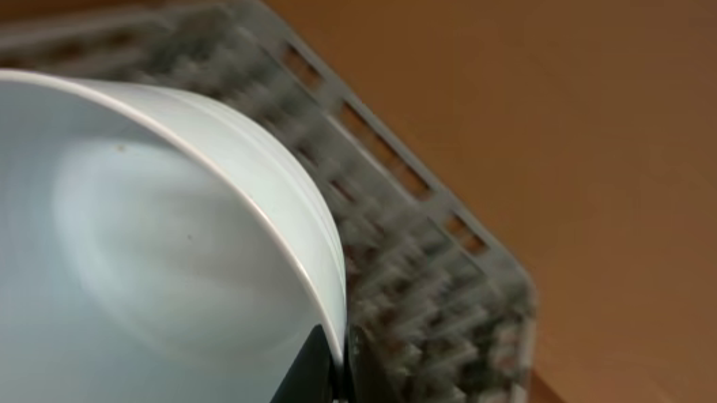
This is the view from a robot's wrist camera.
Looking at this photo, what's the depth of the spot at column 694, row 346? Give it in cm.
Answer:
approx. 51.3 cm
What's the distance from my viewpoint to the spot at column 694, row 400? Give it in cm.
Answer:
approx. 54.3 cm
More than 60 cm between the camera and the spot at column 663, row 191? (Y/N)
Answer:
N
Tell me which of the spot at column 679, row 64 and the spot at column 109, row 400 sits nearer to the lens.
Answer:
the spot at column 109, row 400
